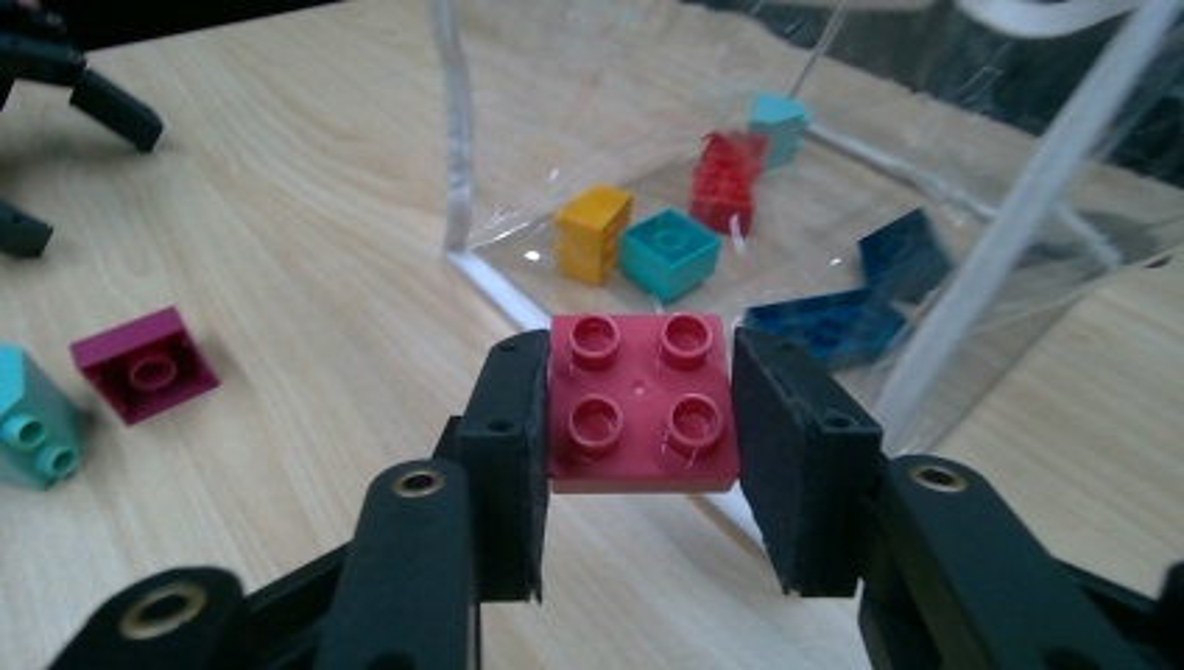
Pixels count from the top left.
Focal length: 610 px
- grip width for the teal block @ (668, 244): 1.5 inches.
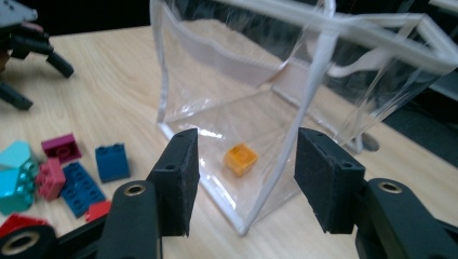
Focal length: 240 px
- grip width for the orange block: 1.4 inches.
